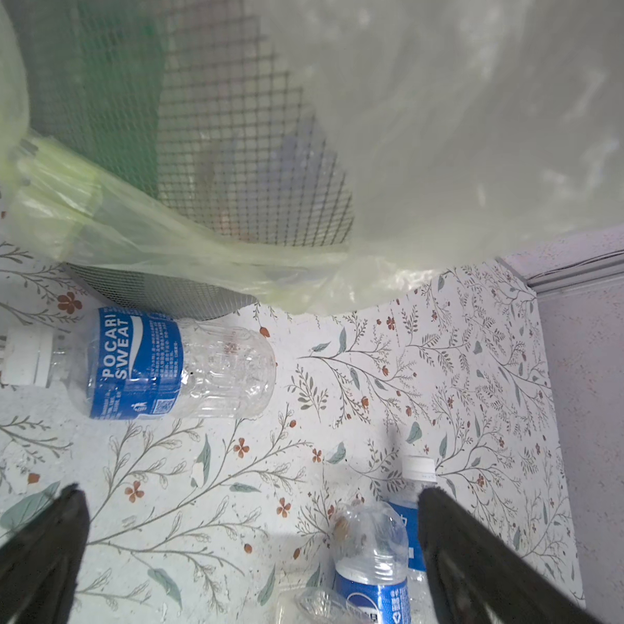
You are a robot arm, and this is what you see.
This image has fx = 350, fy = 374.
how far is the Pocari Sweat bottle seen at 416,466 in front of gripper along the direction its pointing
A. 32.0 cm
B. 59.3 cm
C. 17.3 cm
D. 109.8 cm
C.
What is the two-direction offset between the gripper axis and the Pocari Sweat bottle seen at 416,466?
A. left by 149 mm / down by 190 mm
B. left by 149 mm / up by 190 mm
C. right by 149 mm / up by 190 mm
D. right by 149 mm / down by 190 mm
D.
